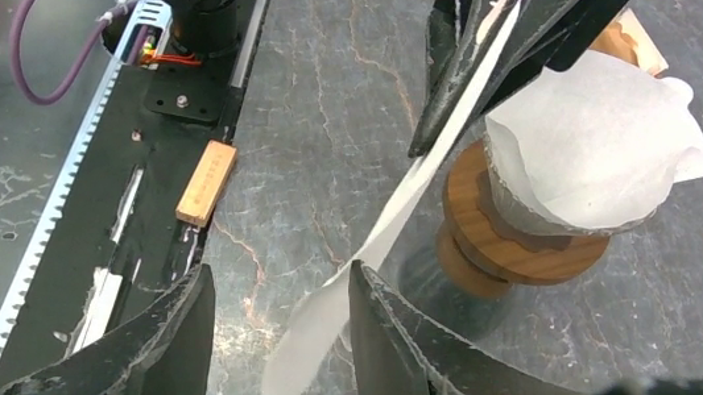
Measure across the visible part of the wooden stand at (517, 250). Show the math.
Real span ≈ 8.1 cm
Edges: (443, 195), (560, 282)
Apparent span = √((560 - 443)² + (282 - 195)²) = 146 px
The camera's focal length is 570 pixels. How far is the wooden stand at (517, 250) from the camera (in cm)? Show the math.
Distance = focal length · real span / apparent span = 570 · 8.1 / 146 = 31.6 cm
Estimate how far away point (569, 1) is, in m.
0.173
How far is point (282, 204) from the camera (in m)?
0.487
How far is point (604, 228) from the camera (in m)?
0.260
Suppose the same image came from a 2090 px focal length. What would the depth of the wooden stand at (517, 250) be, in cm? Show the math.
Distance = focal length · real span / apparent span = 2090 · 8.1 / 146 = 116.0 cm
